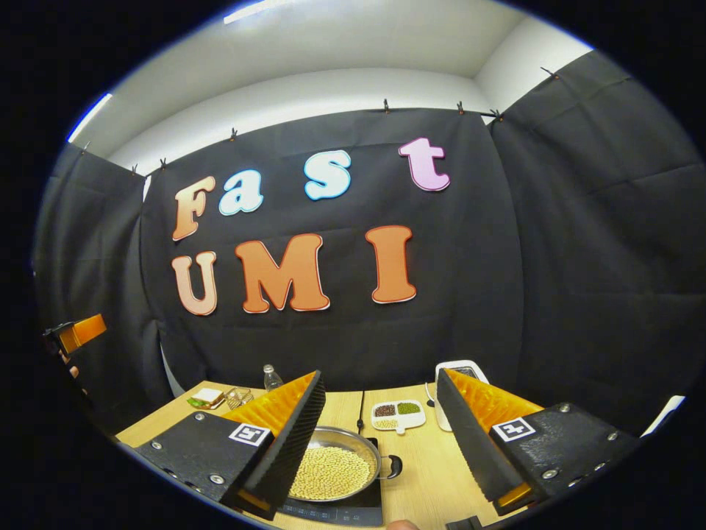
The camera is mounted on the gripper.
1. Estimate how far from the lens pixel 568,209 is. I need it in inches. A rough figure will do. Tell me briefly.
Looking through the camera, pixel 568,209 is about 21in away.
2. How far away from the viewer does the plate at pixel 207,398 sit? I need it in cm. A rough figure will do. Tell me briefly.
The plate at pixel 207,398 sits 59cm from the camera.
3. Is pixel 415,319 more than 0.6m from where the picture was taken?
Yep
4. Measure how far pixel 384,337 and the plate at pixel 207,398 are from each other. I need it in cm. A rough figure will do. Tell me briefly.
A straight line from pixel 384,337 to the plate at pixel 207,398 would be 74cm long.
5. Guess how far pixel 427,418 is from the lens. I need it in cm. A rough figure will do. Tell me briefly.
In camera coordinates, pixel 427,418 has a depth of 50cm.
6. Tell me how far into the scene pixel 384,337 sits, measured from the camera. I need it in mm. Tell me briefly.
From the viewpoint of this photo, pixel 384,337 is 806mm away.
